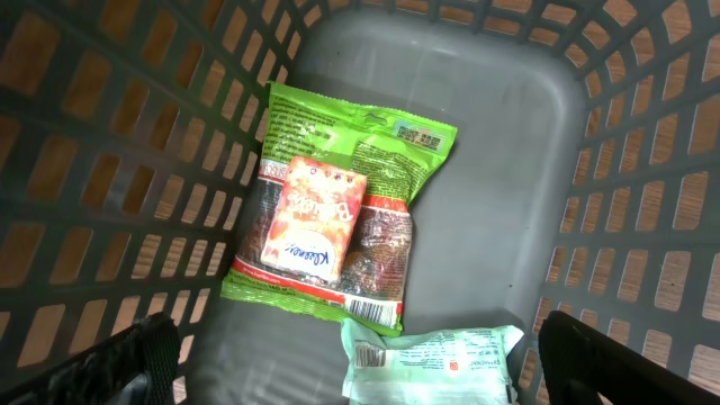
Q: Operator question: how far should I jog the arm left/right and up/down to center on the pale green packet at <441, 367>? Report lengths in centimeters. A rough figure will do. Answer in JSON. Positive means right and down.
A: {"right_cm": 5, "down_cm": 13}
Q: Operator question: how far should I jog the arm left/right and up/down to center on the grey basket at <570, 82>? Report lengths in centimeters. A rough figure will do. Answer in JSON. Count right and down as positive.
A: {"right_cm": 16, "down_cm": -3}
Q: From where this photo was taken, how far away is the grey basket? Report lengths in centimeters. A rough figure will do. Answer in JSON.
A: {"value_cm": 28}
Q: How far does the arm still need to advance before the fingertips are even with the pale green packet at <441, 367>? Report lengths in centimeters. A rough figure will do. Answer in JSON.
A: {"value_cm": 10}
